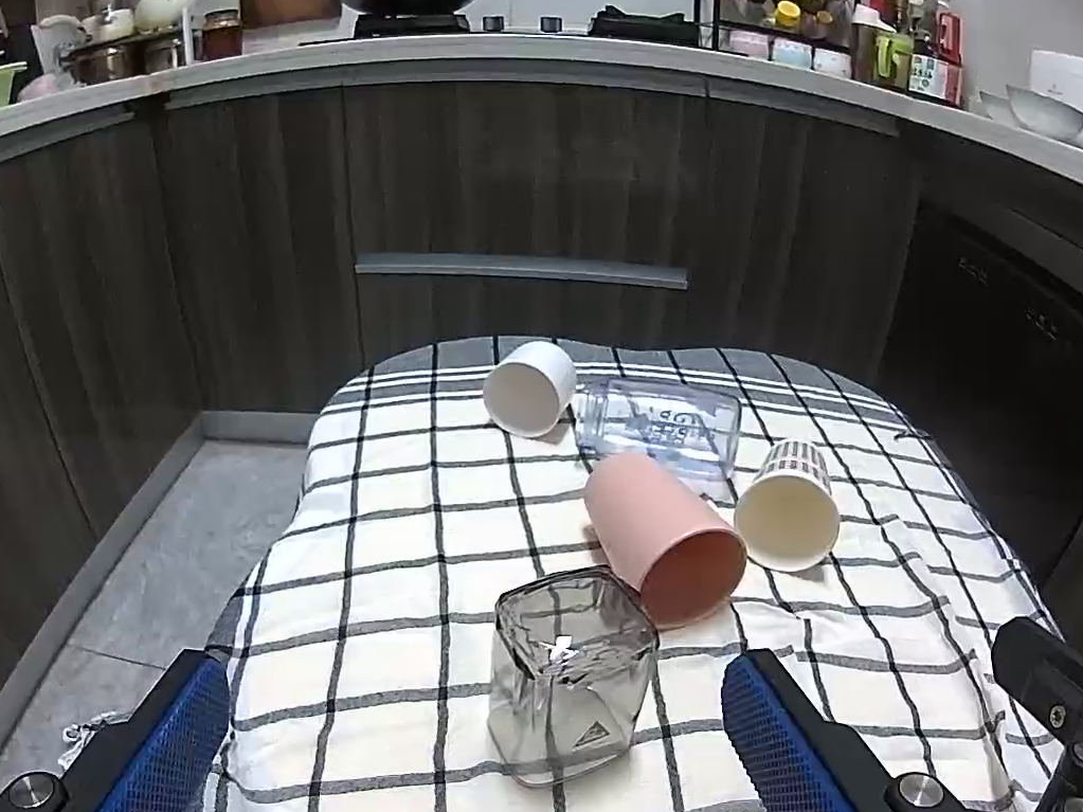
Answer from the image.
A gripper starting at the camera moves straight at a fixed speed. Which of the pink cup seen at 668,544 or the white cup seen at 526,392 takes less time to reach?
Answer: the pink cup
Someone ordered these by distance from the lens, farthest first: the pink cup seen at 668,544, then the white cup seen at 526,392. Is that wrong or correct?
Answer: wrong
